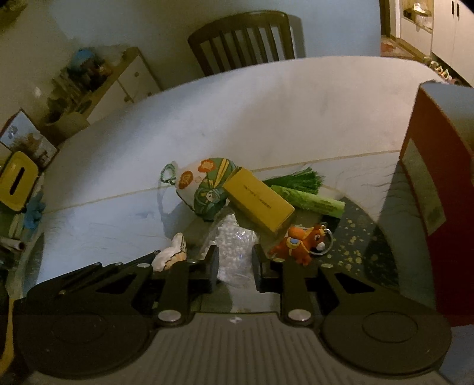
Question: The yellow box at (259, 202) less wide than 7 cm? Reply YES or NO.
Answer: YES

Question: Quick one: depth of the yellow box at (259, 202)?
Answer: 20.0 cm

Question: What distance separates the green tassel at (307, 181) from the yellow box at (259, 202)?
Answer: 6.7 cm

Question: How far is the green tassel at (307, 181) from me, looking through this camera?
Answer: 23.1 cm

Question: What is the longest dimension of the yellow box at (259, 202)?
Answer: 6.9 cm

